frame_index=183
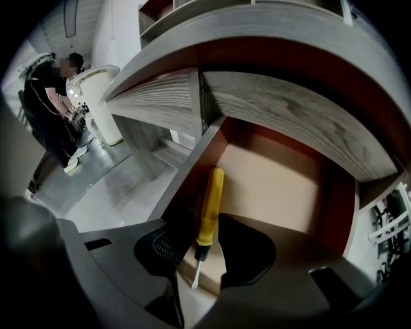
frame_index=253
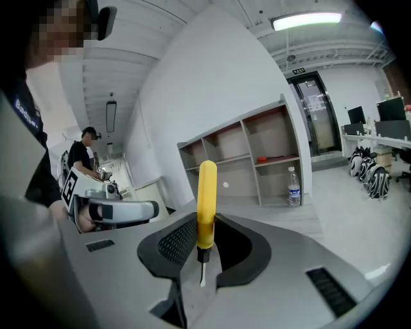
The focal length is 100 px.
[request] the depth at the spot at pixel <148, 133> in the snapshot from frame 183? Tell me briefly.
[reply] The depth is 62.6 centimeters.
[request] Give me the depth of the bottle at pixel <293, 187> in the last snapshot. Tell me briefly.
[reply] The depth is 40.3 centimeters.
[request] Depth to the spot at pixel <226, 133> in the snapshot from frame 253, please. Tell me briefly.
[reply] About 70.4 centimeters from the camera.
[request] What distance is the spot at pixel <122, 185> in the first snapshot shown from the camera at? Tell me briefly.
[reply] That's 67.4 centimeters.
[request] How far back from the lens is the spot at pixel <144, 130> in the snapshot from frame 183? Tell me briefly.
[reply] Somewhere near 59.0 centimeters.
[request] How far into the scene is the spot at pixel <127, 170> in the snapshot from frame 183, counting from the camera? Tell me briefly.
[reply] That's 66.2 centimeters.
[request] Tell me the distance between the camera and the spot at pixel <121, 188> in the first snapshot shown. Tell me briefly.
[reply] Somewhere near 67.1 centimeters.
